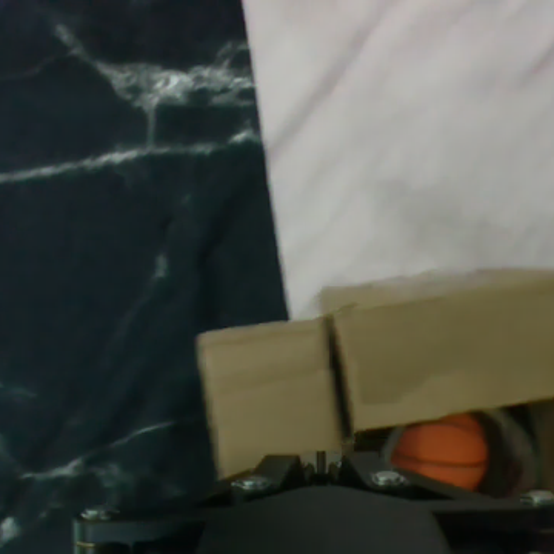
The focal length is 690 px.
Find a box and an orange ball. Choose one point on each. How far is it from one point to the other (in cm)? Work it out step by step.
Box: pixel (430, 347), depth ≈ 30.4 cm
Orange ball: pixel (440, 451), depth ≈ 38.6 cm
Difference across the image ≈ 6.9 cm
Depth difference = 38.6 − 30.4 = 8.2 cm
Straight-line distance = √(difference across the image² + depth difference²) = √(6.9² + 8.2²) = 10.7 cm
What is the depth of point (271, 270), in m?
0.44
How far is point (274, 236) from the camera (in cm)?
43.9
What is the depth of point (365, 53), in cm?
43.6
